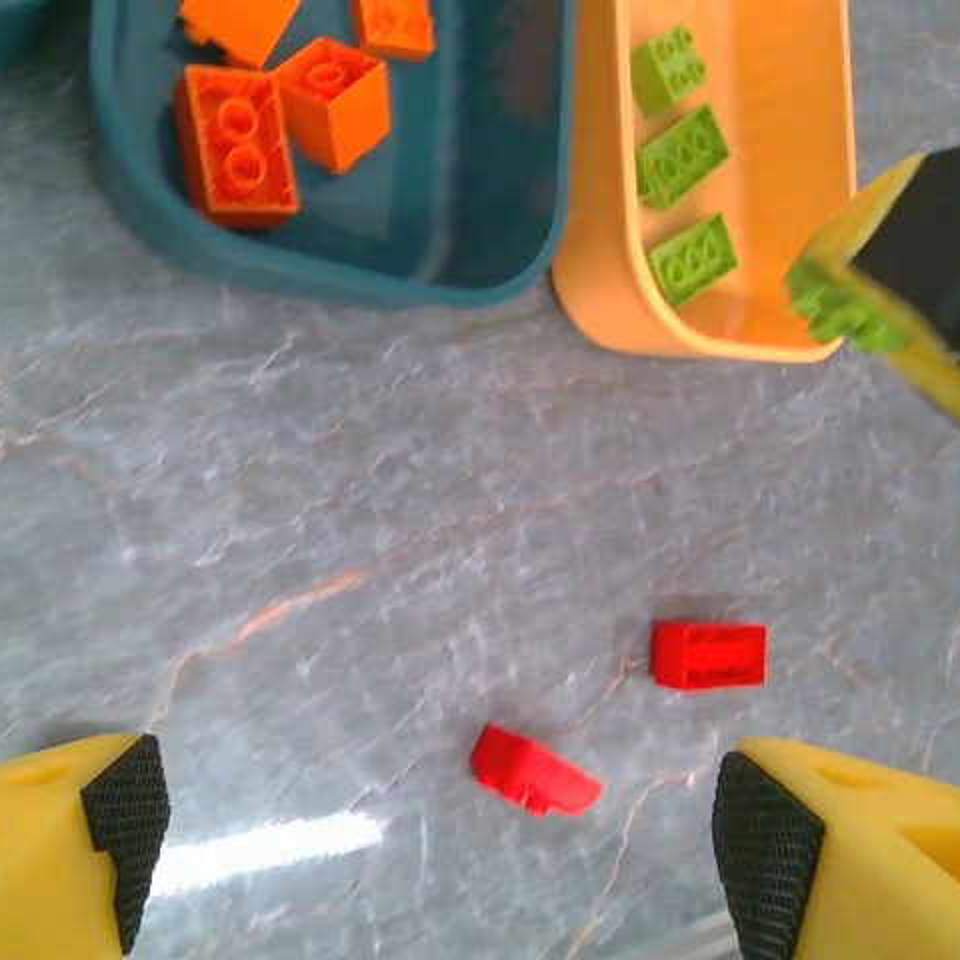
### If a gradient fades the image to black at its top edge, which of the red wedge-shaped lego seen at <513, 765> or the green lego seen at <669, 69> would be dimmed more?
the green lego

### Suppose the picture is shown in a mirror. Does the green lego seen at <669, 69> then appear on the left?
yes

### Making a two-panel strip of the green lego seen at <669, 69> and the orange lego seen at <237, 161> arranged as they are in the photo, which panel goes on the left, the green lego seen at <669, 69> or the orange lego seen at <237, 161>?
the orange lego

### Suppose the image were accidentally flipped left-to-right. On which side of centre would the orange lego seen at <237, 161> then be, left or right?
right

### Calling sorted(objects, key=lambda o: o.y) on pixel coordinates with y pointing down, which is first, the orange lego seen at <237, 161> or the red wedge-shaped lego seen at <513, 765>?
the orange lego

